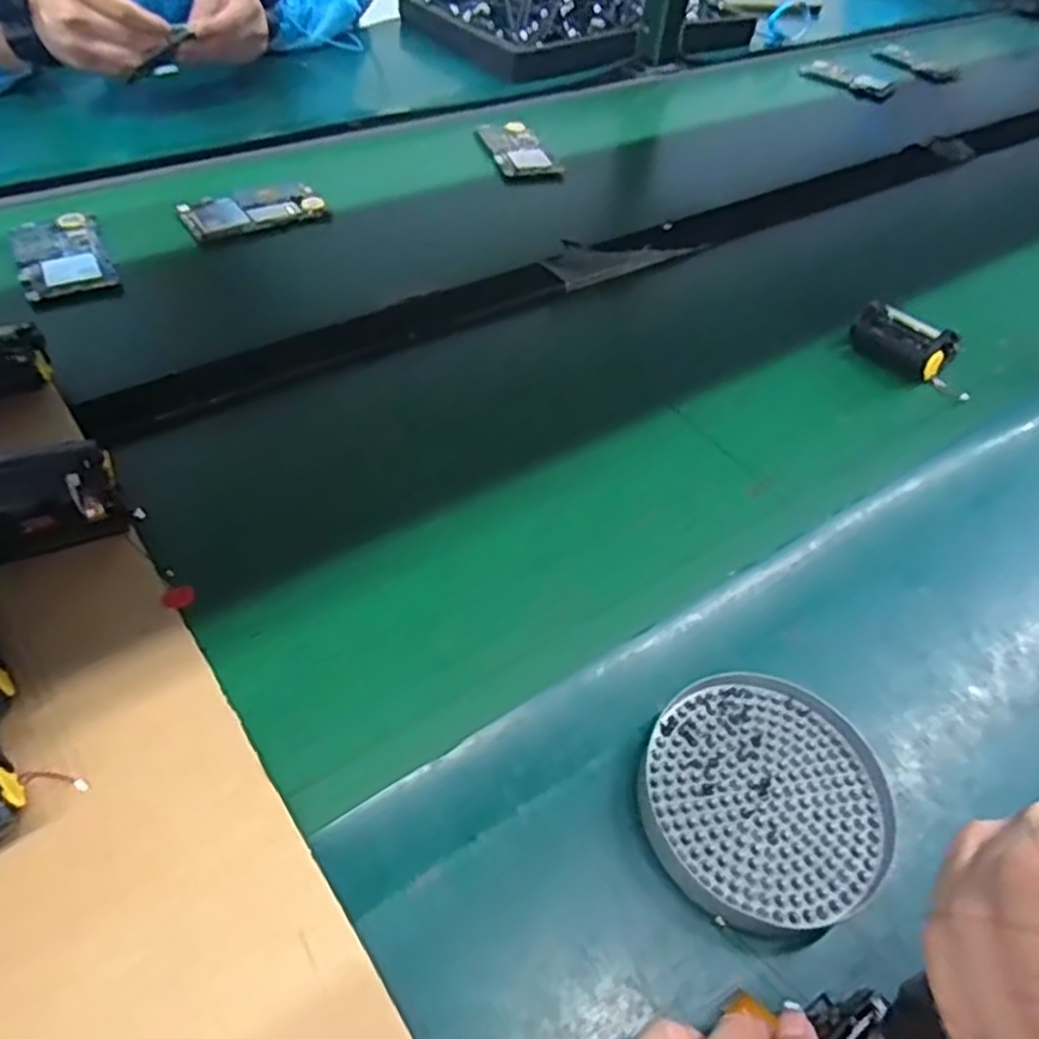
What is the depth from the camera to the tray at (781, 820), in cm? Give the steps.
Edges: (765, 675), (765, 936)
Physical size across the view ≈ 12.3 cm
Size in the image = 936 - 675 = 261 px
Focal length ≈ 760 px
Depth = focal length · physical size / size in the image = 760 · 12.3 / 261 = 35.8 cm
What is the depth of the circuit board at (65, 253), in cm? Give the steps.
Edges: (18, 277), (107, 255)
Physical size across the view ≈ 7.5 cm
Size in the image = √((107 - 18)² + (277 - 255)²) = 92 px
Depth = focal length · physical size / size in the image = 760 · 7.5 / 92 = 62.0 cm
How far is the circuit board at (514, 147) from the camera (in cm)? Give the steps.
Edges: (475, 131), (562, 176)
Physical size across the view ≈ 10.6 cm
Size in the image = √((562 - 475)² + (176 - 131)²) = 98 px
Depth = focal length · physical size / size in the image = 760 · 10.6 / 98 = 82.2 cm
